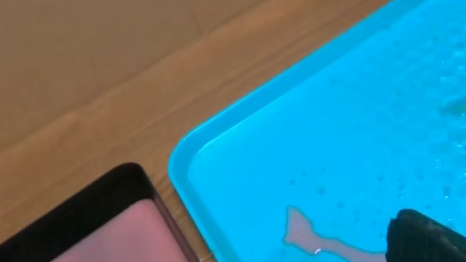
Tell me the distance from the viewpoint to the wet tray near column 390, row 81. (Unit: inches) Number only.
Answer: 14.2
The gripper must shift which way to line up with the wet tray near column 390, row 81, left or right?
Answer: right
